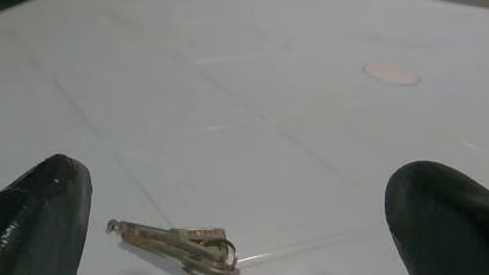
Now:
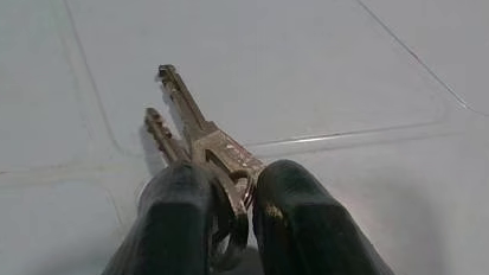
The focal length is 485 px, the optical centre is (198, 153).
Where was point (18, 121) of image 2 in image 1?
[126, 254]
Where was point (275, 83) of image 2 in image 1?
[273, 212]
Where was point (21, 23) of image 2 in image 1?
[97, 189]
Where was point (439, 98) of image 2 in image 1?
[370, 210]
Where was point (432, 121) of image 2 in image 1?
[370, 224]
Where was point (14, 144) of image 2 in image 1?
[130, 268]
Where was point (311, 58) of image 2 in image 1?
[289, 194]
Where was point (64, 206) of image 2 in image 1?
out of view
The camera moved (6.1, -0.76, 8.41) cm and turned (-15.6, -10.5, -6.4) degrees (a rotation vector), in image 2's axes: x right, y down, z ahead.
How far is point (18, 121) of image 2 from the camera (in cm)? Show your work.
Same point in image 1: (126, 254)
Lens distortion: small
Without the rotation = (126, 254) rotated by (15.6, 10.5, 6.4) degrees = (213, 117)
Disparity in x = 213 - 18 = 195 px
Pixels from centre = 213 - 198 = 15 px
Depth = (focal length * move right - pixels from centre * move ahead) / disparity = (485 * 6.1 - 15 * 8.41) / 195 = (2958.5 - 126.15) / 195 = 2832.35 / 195 = 14.5 cm
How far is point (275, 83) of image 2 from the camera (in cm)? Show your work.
Same point in image 1: (273, 212)
Lens distortion: small
Without the rotation = (273, 212) rotated by (15.6, 10.5, 6.4) degrees = (368, 92)
Disparity in x = 368 - 275 = 93 px
Pixels from centre = 368 - 198 = 170 px
Depth = (focal length * move right - pixels from centre * move ahead) / disparity = (485 * 6.1 - 170 * 8.41) / 93 = (2958.5 - 1429.7) / 93 = 1528.8 / 93 = 16.4 cm
